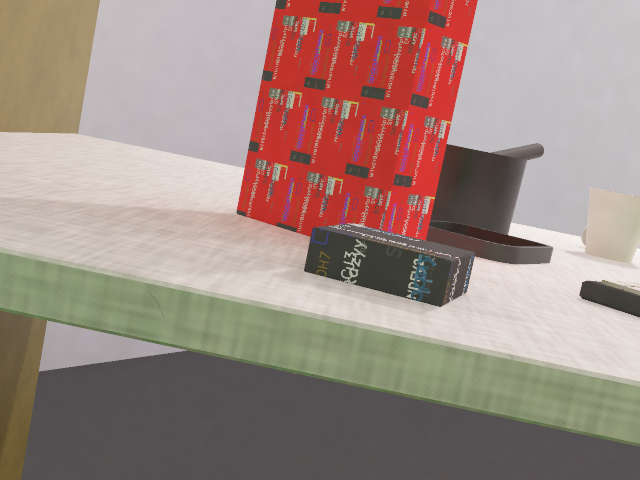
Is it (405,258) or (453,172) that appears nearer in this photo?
(405,258)

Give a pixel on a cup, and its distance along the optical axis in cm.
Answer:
(613, 225), 103.3 cm

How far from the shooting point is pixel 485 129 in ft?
13.73

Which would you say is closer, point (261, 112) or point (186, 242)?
point (186, 242)

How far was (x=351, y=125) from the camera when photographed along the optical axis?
2.173 ft

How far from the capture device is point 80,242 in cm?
46.7

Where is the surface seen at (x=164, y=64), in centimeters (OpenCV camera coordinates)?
(-57.6, -65.0, 326.6)

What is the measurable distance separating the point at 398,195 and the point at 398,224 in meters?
0.02

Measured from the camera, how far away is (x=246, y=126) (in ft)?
12.24

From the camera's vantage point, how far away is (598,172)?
3.89 m

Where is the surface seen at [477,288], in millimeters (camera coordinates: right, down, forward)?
(106, 33, 592)

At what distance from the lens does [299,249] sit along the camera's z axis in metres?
0.61

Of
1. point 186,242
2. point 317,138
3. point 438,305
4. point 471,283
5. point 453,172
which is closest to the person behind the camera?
point 438,305

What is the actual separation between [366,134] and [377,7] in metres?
0.09

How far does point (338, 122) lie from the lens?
67.1cm

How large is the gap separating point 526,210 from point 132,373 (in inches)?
76.00

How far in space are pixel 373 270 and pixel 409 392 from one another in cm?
10.9

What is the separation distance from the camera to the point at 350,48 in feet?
2.18

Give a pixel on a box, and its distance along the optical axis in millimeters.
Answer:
[390, 263], 499 millimeters
